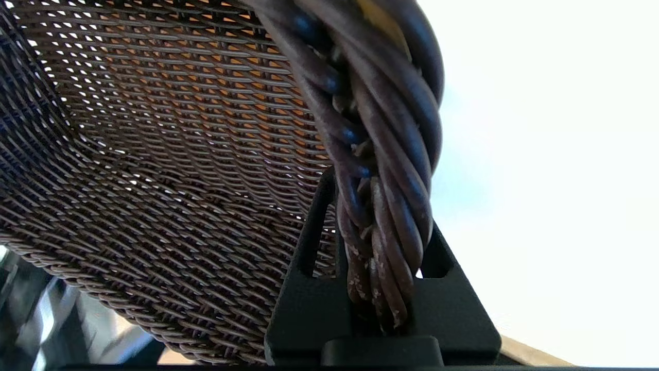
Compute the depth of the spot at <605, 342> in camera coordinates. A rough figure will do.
39 centimetres
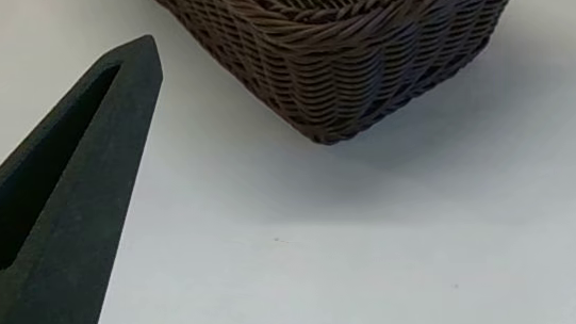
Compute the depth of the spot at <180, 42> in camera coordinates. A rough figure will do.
47 centimetres
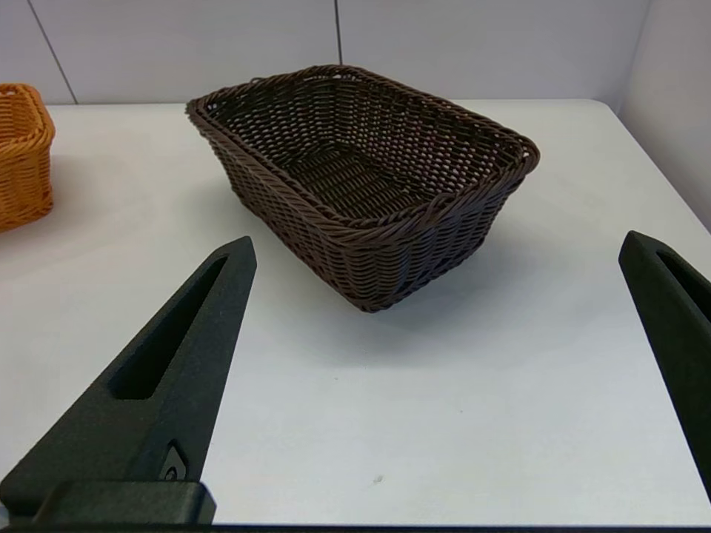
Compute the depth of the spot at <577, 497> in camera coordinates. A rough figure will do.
26 centimetres
